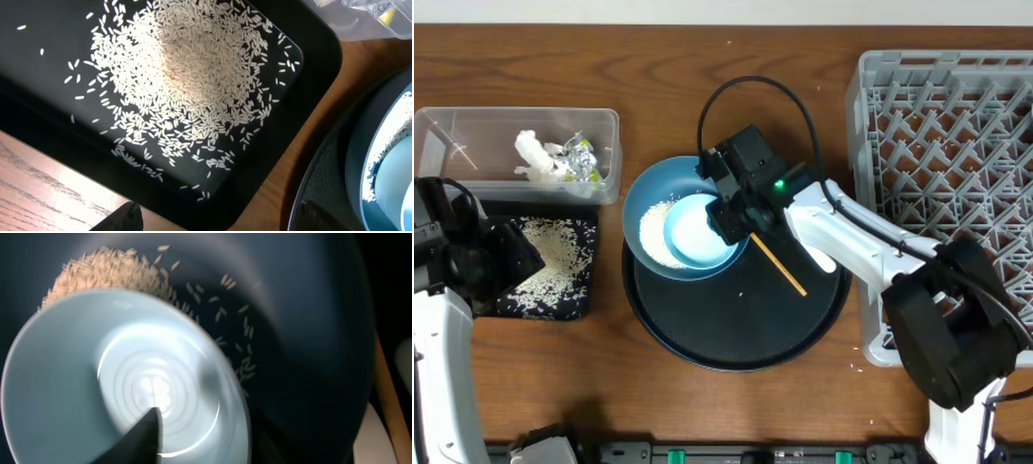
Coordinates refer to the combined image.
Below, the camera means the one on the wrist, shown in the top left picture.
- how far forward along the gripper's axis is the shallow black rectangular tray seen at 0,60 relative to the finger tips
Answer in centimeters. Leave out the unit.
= 12.3
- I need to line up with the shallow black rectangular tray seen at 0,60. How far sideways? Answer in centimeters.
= 15.8 to the left
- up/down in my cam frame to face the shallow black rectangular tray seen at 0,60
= up
